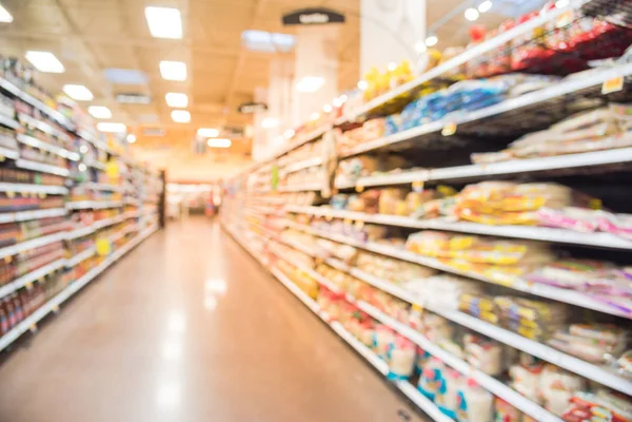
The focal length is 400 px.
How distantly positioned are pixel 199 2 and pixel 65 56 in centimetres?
418

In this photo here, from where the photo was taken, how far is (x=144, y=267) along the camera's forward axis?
284 inches

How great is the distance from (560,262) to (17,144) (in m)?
4.00

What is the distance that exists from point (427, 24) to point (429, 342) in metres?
6.33

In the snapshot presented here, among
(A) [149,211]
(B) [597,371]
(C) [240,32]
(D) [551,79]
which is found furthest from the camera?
(A) [149,211]

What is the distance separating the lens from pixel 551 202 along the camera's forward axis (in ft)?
5.53

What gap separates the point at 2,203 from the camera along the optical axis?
308 cm

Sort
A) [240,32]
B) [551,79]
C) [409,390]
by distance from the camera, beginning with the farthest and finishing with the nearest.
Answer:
[240,32], [409,390], [551,79]

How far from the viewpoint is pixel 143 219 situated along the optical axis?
1199 centimetres

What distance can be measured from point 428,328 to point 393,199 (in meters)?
0.91

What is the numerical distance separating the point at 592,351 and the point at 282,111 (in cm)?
905

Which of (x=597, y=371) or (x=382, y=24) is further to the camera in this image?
(x=382, y=24)

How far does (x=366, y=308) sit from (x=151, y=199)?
41.3 ft

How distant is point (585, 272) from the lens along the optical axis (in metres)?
1.58

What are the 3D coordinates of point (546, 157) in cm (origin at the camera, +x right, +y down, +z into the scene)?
(93, -22, 162)

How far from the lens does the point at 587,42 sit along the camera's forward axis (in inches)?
64.7

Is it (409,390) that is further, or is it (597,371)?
(409,390)

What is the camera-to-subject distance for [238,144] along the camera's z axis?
20.8m

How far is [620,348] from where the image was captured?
4.95ft

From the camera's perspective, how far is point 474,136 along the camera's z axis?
2512mm

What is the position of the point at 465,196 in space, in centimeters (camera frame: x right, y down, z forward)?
(78, -7, 209)

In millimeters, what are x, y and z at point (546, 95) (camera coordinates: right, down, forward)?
(910, -456, 1583)

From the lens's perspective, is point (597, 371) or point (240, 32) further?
point (240, 32)
